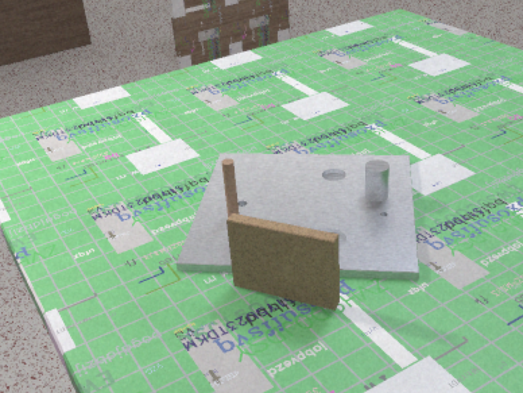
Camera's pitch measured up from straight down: 57 deg
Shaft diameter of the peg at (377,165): 2.3 cm
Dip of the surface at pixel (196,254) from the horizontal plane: 0 deg
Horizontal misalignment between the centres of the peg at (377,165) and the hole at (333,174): 5.7 cm
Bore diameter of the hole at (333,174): 2.5 cm
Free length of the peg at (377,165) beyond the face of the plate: 3.3 cm
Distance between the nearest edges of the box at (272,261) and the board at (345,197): 0.7 cm
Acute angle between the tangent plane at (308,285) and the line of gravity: 0 deg
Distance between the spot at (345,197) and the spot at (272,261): 14.9 cm
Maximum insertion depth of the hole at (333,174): 0.5 cm
